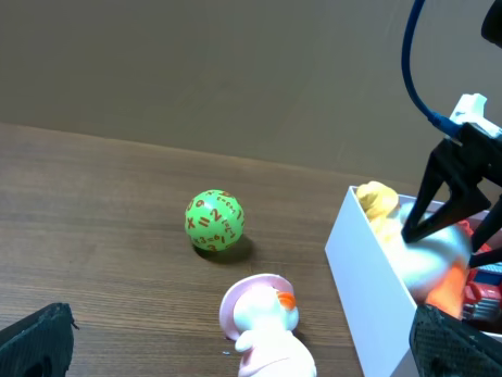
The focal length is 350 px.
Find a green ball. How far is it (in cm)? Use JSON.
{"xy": [215, 217], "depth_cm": 35.2}
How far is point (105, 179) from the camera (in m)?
0.47
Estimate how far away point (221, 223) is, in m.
0.35
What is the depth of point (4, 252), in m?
0.32
